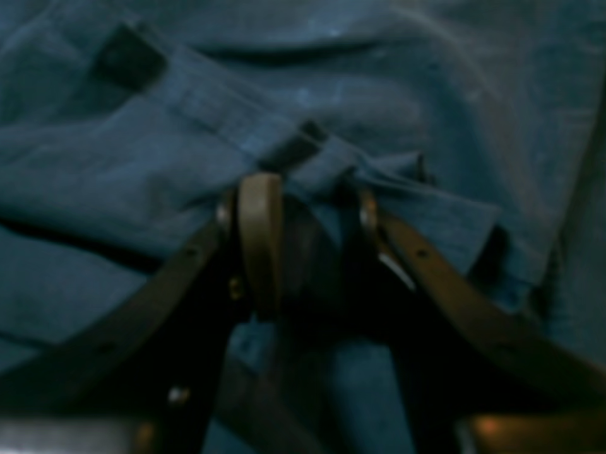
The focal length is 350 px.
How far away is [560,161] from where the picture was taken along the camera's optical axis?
0.10 metres

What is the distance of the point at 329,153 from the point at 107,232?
2.81 inches

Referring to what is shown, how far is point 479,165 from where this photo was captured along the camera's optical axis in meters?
0.10

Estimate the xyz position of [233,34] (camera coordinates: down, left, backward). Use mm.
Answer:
(-64, 23, -115)

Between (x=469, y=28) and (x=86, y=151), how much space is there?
135mm

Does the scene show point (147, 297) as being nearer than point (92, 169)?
Yes

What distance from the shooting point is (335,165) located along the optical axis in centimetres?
10.5

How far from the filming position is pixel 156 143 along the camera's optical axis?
11.2 cm

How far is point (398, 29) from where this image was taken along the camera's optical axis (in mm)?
110

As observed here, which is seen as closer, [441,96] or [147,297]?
[147,297]

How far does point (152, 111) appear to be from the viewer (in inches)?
4.54

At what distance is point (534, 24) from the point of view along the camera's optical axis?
0.12 metres

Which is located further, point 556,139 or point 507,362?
point 556,139

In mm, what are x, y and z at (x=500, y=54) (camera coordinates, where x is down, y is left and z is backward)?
(-58, -66, -115)

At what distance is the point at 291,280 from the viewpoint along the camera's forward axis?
10.0 centimetres

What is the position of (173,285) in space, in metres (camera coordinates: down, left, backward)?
(0.012, 0.026, -0.070)

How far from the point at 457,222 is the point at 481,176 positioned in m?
0.02

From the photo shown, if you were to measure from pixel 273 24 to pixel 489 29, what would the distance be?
0.07 metres

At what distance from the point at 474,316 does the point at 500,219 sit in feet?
0.17

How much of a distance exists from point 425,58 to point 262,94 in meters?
0.05

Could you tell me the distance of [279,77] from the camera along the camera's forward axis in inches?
4.53
